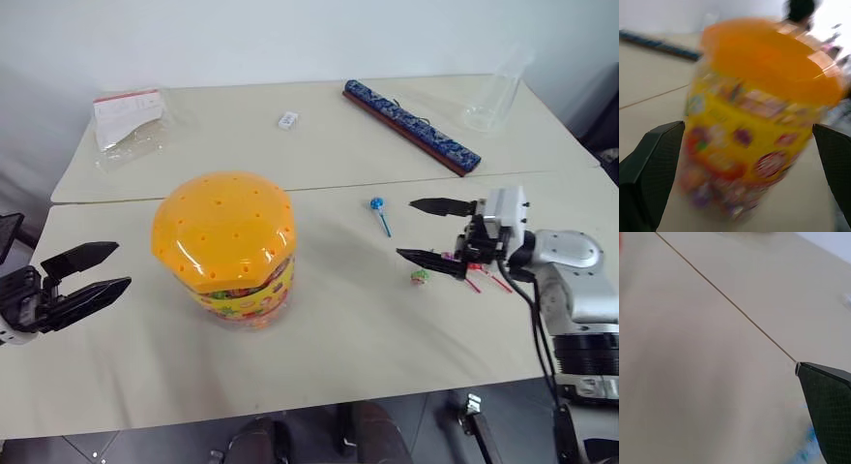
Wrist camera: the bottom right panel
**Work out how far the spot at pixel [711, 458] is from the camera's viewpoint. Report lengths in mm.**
191 millimeters

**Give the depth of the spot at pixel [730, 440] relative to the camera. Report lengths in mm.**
206 millimeters

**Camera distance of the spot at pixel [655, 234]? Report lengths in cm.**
48.7 centimeters

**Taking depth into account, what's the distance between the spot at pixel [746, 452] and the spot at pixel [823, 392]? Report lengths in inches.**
5.0 inches

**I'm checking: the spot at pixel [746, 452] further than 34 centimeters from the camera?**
no

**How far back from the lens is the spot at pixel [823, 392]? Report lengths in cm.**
9.1 centimeters

